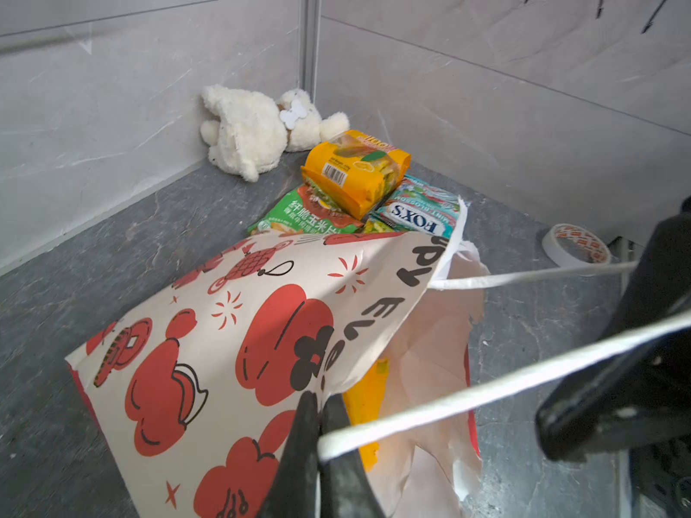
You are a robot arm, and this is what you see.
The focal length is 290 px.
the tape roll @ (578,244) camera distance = 55.3 cm
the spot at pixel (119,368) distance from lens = 17.8 cm
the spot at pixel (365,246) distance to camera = 16.2 cm
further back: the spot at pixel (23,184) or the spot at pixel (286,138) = The spot at pixel (286,138)
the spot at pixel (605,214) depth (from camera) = 57.7 cm
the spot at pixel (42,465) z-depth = 25.3 cm
